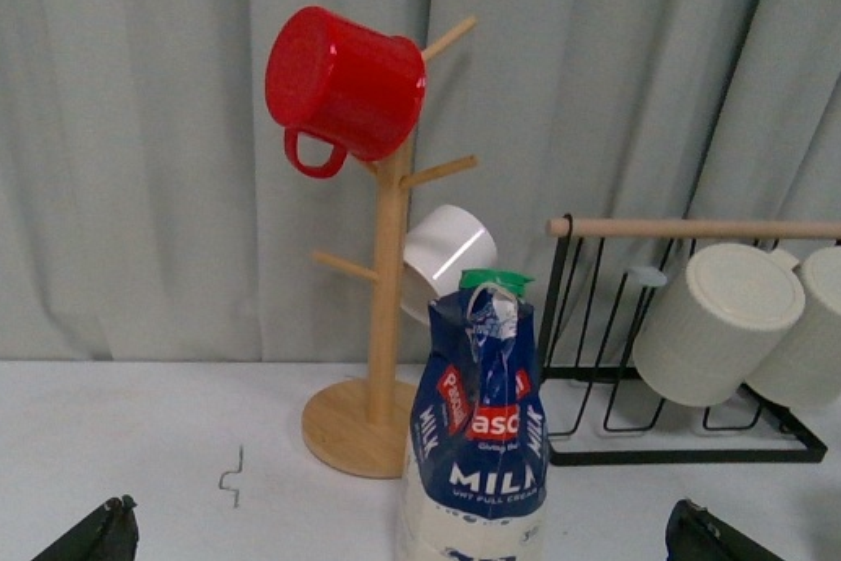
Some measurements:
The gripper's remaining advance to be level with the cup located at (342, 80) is 29.6 cm.
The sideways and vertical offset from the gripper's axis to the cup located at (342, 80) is 0.2 cm left and 3.0 cm up.
